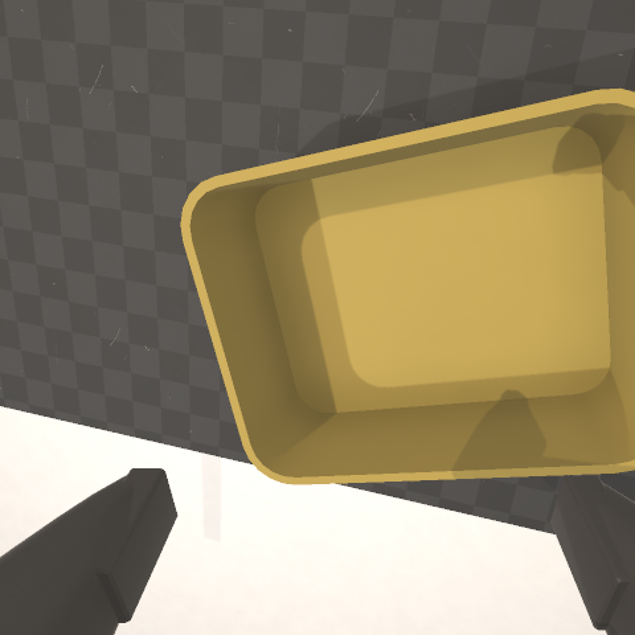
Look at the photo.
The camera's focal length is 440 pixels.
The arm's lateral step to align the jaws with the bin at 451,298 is 2 inches to the right.
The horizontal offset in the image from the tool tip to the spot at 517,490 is 4 inches to the right.
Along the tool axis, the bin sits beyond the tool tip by 7 inches.
